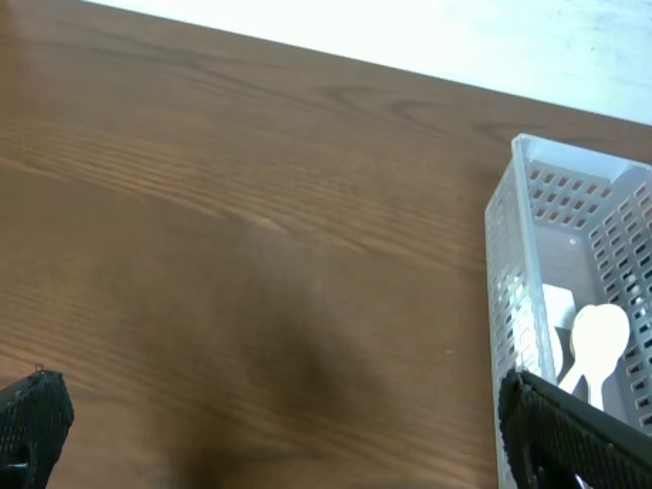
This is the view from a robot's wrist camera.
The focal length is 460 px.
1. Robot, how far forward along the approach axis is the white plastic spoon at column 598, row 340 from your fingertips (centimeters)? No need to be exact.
22
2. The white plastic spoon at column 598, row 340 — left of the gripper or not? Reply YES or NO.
NO
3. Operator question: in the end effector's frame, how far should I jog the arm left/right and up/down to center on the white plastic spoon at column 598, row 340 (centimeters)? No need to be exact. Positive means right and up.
25, -16
